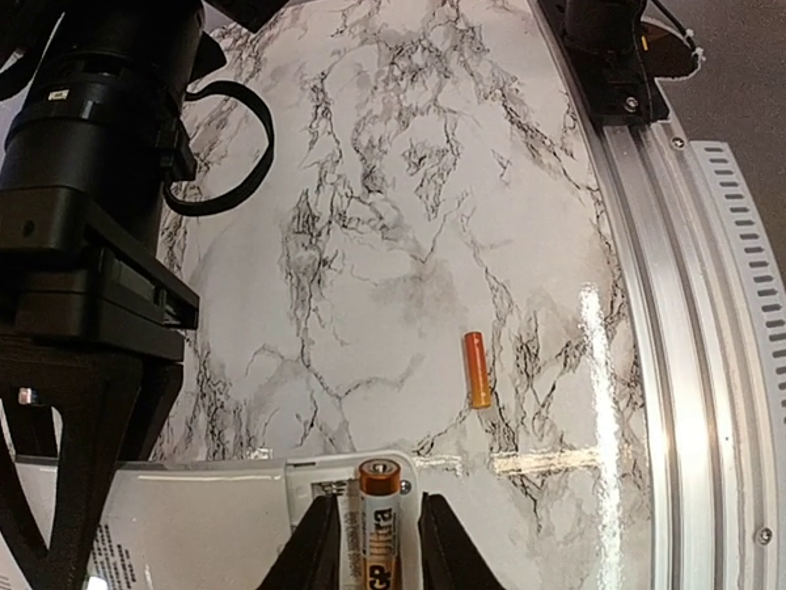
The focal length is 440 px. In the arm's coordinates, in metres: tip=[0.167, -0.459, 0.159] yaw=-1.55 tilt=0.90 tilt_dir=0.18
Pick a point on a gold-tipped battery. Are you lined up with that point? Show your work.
Gold-tipped battery: at (380, 475)
Going straight down, the gripper lands at: (382, 513)
Offset right in the picture ≈ 0.000 m
Offset up in the picture ≈ 0.010 m
Picture right, in the arm's axes = (cos(yaw), sin(yaw)) = (cos(-1.55), sin(-1.55)) = (0.021, -1.000)
Picture up, in the arm's axes = (-sin(yaw), cos(yaw)) = (1.000, 0.021)
Move = offset right × picture right + offset up × picture up = 0.000 × (0.021, -1.000) + 0.010 × (1.000, 0.021) = (0.010, 0.000) m
Target = tip + move = (0.167, -0.459) + (0.010, 0.000) = (0.177, -0.459) m
Length of the move = √(0.010² + 0.000²) = 0.010 m
Lined up (within 0.02 m)? 0.010 < 0.02, so yes
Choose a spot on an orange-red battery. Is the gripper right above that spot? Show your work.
Orange-red battery: at (476, 353)
Going straight down, the gripper lands at: (382, 513)
Offset right in the picture ≈ 0.027 m
Offset up in the picture ≈ 0.079 m
Picture right, in the arm's axes = (cos(yaw), sin(yaw)) = (cos(-1.55), sin(-1.55)) = (0.021, -1.000)
Picture up, in the arm's axes = (-sin(yaw), cos(yaw)) = (1.000, 0.021)
Move = offset right × picture right + offset up × picture up = 0.027 × (0.021, -1.000) + 0.079 × (1.000, 0.021) = (0.080, -0.025) m
Target = tip + move = (0.167, -0.459) + (0.080, -0.025) = (0.247, -0.484) m
Length of the move = √(0.080² + (-0.025)²) = 0.084 m
Lined up (within 0.02 m)? 0.084 ≥ 0.02, so no
